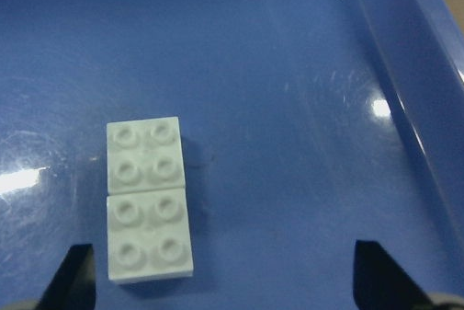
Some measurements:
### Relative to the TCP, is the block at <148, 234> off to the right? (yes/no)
no

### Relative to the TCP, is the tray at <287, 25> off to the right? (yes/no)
yes

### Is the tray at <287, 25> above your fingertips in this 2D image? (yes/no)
Yes.

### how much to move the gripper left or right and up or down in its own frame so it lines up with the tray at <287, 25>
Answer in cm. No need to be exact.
The gripper should go 4 centimeters to the right and 9 centimeters up.

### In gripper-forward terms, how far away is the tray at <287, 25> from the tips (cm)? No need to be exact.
That'd be 9 centimeters.

